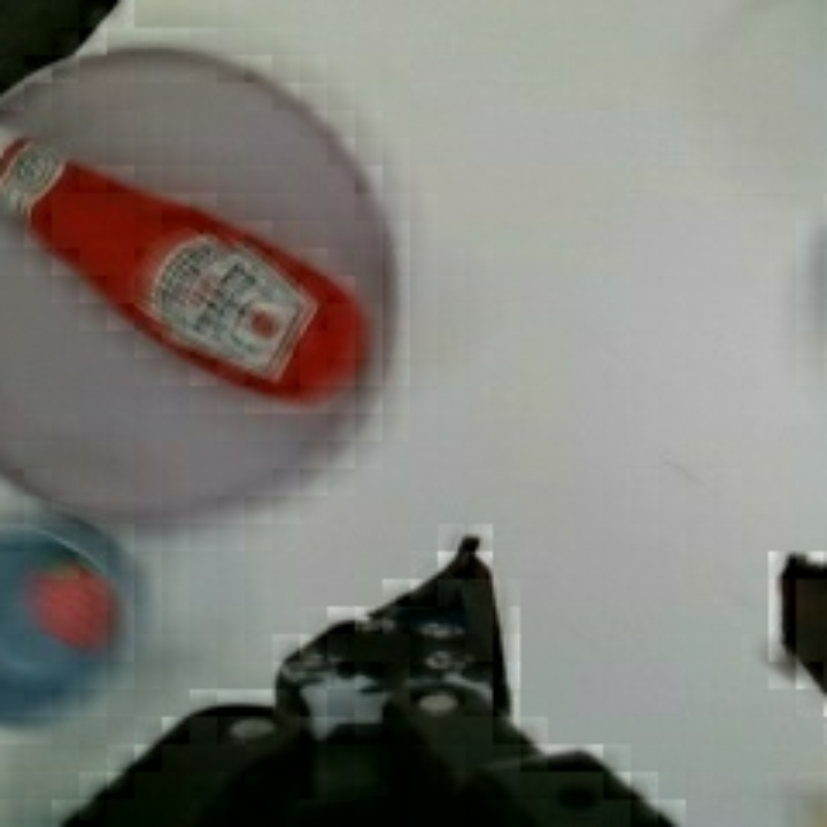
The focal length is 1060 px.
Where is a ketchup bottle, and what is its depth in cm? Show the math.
Location: (232, 301)
Edges: (131, 320), (187, 209)
Apparent size = sqrt((187 - 131)**2 + (320 - 209)**2) = 124 px
Physical size ~ 6.1 cm
Distance = focal length * physical size / apparent size = 1060 * 6.1 / 124 = 52.1 cm
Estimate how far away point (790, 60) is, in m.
0.573
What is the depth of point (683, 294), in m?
0.574
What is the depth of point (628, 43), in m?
0.571
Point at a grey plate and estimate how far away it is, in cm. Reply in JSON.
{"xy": [87, 411], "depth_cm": 55.2}
